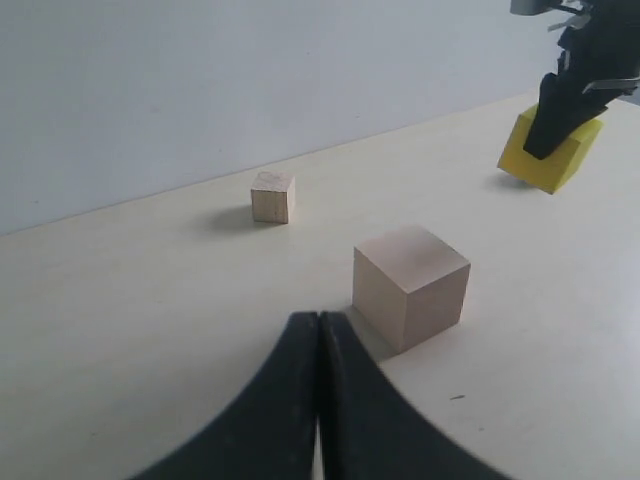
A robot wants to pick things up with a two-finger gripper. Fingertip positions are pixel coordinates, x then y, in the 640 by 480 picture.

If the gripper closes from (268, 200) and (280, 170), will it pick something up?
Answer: No

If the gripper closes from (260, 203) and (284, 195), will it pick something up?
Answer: No

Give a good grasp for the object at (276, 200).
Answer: [[249, 198], [300, 202]]

